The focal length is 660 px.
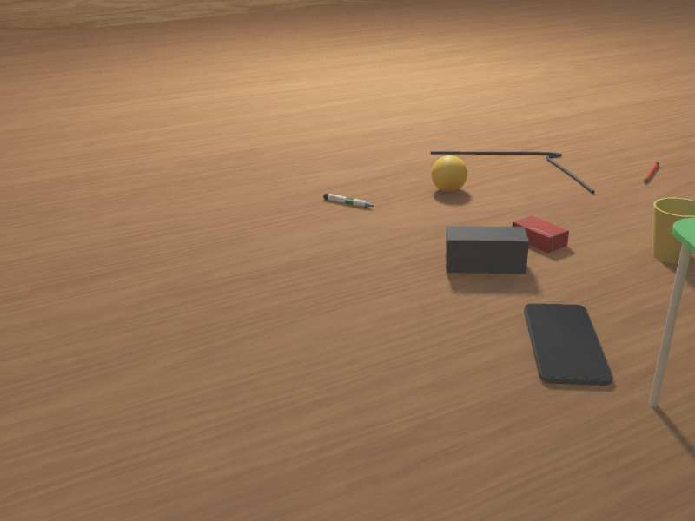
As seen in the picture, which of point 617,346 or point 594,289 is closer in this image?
point 617,346

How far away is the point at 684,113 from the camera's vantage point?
5.413 feet

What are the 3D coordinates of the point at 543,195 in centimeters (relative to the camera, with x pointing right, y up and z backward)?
(35.5, 11.7, -119.7)

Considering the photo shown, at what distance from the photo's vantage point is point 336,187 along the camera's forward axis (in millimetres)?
1277

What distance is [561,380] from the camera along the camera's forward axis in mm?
710

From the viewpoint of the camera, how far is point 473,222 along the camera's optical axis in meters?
1.102

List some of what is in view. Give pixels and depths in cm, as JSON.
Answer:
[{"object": "phone", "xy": [566, 345], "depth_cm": 76.3}, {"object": "marker", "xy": [347, 201], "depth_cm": 119.0}, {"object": "box", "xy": [486, 249], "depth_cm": 92.5}, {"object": "ball", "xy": [449, 174], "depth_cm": 118.9}]

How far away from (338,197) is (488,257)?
0.362 meters

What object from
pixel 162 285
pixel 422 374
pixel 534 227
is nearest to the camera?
pixel 422 374

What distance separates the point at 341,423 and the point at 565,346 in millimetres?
279

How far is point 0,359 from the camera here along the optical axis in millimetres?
795

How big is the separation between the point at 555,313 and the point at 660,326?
124 mm

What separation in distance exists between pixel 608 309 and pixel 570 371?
165 millimetres

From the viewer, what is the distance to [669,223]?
91.9 cm

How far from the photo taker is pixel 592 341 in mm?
767

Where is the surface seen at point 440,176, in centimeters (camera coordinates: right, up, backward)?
(16.7, 15.2, -119.7)

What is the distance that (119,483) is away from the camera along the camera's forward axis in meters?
0.609

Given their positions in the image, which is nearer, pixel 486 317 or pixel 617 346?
pixel 617 346
